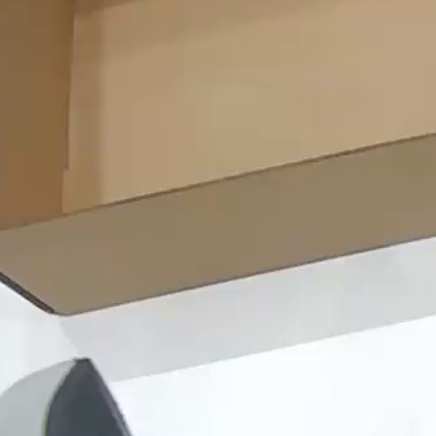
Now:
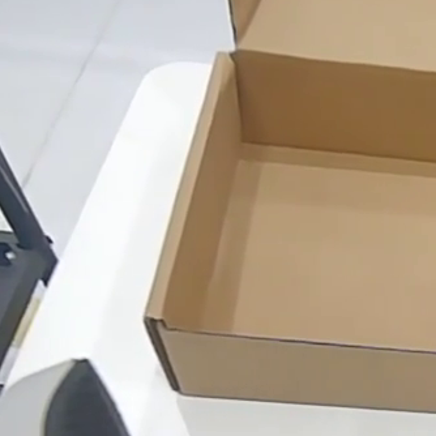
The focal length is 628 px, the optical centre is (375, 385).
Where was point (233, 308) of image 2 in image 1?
[96, 193]
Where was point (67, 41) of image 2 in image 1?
out of view
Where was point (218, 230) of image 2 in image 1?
[64, 108]
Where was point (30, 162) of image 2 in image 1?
out of view
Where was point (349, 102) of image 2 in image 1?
out of view
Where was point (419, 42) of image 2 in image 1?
out of view
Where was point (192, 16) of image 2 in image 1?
out of view
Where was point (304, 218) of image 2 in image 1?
[166, 60]
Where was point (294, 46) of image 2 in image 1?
out of view
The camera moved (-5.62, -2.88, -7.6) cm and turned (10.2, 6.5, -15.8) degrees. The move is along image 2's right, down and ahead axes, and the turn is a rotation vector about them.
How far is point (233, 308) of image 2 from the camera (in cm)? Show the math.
In image 1: (96, 193)
Lens distortion: too large to triangulate
Depth ≈ 36.5 cm
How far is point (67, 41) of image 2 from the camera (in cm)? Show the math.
In image 1: out of view, so can't triangulate
Depth ≈ 138.6 cm
